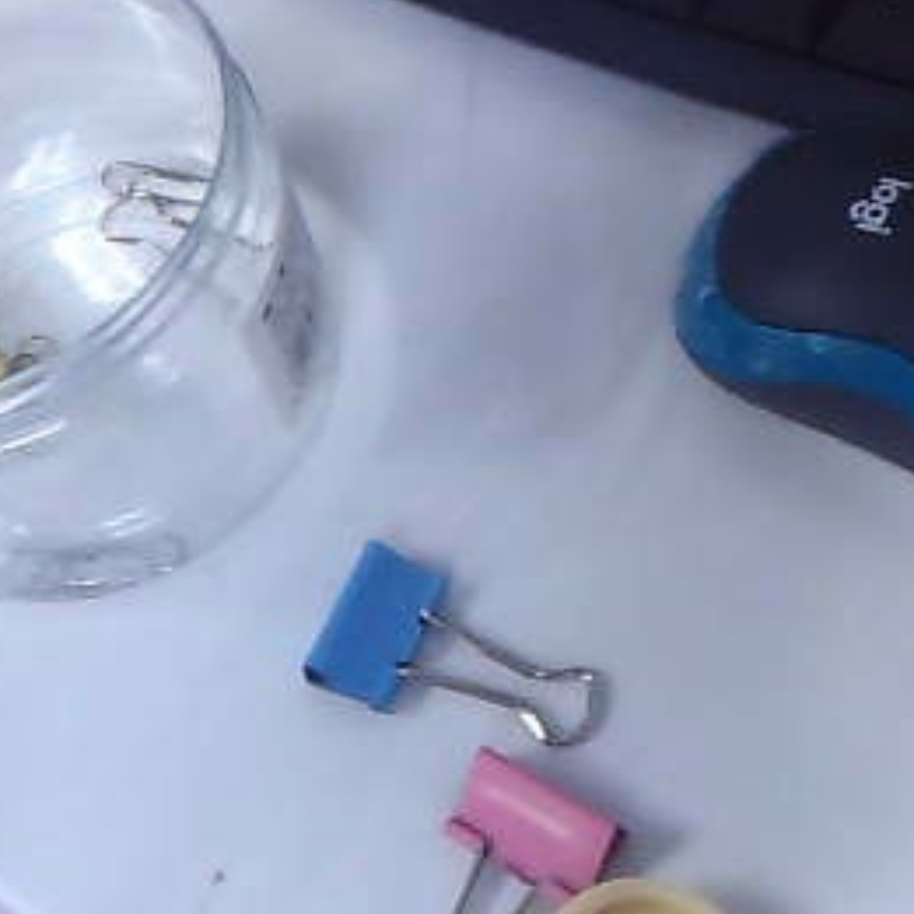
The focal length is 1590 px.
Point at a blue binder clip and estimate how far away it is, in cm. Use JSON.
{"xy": [390, 607], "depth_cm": 27.2}
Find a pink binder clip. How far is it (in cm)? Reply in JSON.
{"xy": [513, 817], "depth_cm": 25.2}
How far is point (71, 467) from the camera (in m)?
0.256
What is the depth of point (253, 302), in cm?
26.6
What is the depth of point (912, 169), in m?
0.261
